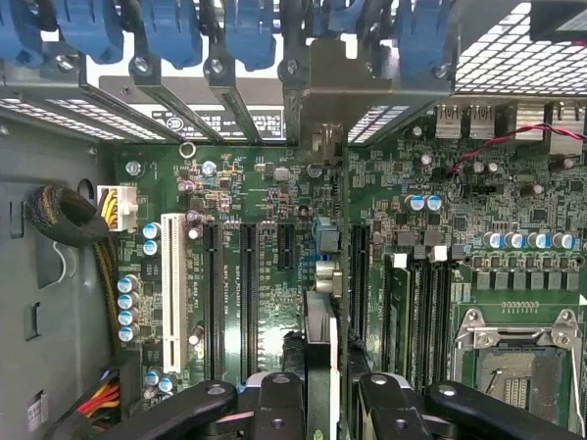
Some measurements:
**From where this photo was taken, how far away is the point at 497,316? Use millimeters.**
219 mm

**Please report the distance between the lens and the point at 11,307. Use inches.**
5.8 in

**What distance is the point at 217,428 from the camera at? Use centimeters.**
9.1 cm

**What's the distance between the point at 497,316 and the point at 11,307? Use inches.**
9.4 in

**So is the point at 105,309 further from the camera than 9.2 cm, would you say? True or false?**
True

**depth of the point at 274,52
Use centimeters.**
9.8 cm

